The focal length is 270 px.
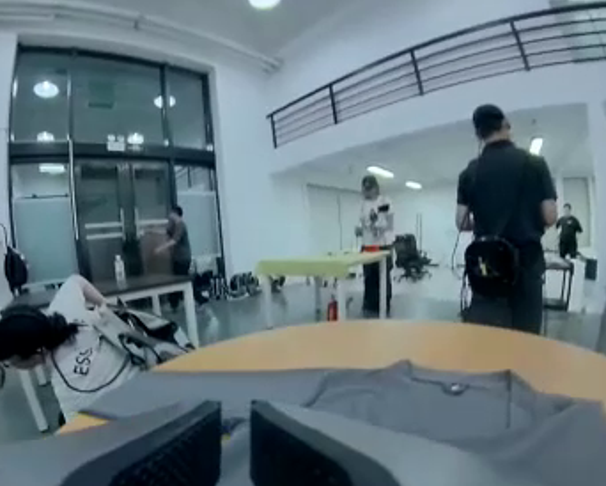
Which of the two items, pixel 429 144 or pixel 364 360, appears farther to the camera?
pixel 429 144

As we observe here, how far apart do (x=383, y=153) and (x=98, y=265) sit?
17.051 ft

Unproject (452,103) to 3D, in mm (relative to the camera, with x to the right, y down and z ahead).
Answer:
(2069, -1861, 3387)

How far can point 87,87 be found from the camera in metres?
3.16

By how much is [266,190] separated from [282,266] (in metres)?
3.28

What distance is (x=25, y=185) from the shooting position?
2475 millimetres

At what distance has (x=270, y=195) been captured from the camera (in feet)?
18.48

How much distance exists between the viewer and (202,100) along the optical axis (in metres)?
4.87

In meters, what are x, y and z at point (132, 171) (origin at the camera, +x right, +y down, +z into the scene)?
(-2.712, -1.255, 3.731)

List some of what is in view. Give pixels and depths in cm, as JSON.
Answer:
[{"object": "shirt", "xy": [461, 407], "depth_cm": 33.7}]

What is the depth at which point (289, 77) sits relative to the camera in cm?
529.7

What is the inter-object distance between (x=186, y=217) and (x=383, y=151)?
3.71 meters

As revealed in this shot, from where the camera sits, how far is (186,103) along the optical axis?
15.146ft

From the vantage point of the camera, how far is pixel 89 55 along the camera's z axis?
10.255 feet

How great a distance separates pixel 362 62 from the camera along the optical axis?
14.027 ft

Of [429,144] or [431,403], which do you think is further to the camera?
[429,144]

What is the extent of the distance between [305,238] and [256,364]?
6.00m

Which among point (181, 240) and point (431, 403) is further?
point (181, 240)
